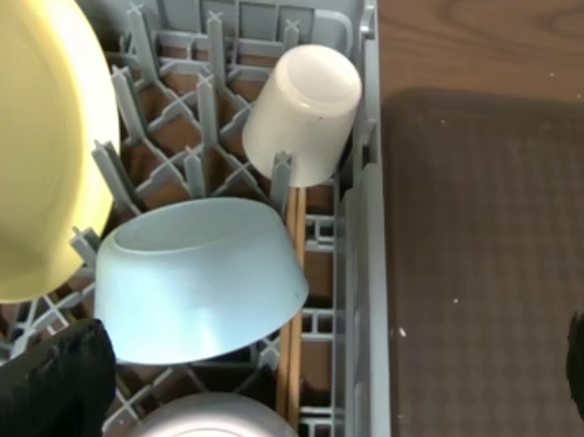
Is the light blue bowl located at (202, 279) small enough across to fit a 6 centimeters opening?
nope

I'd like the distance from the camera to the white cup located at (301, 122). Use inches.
Estimated at 13.2 inches.

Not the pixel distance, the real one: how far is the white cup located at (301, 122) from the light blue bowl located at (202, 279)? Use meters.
That's roughly 0.121 meters.

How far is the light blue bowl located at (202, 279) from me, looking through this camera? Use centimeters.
I'd estimate 25.2 centimeters.

